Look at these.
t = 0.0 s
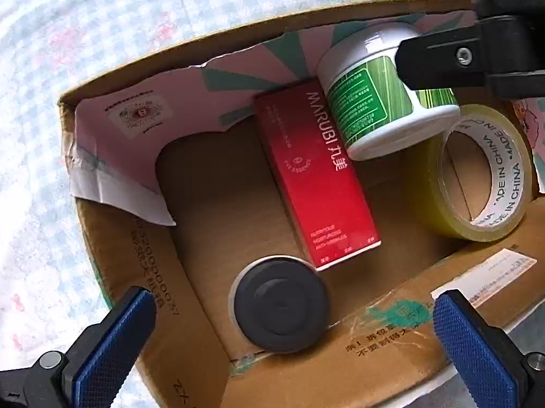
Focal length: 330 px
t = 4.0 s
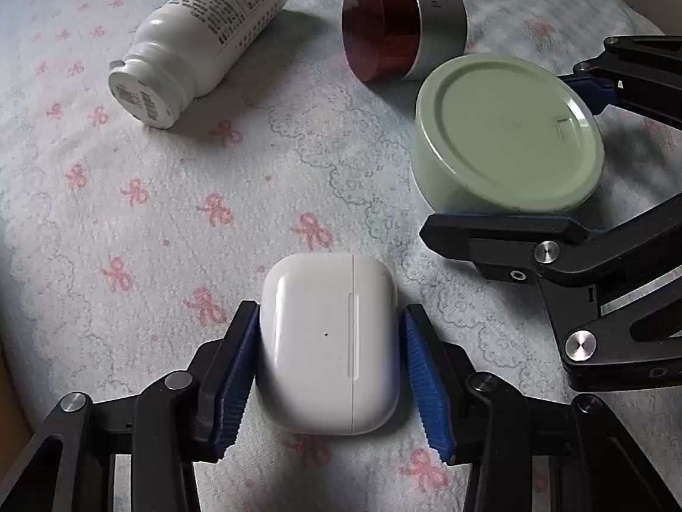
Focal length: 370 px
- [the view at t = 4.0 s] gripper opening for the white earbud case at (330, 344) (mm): 40
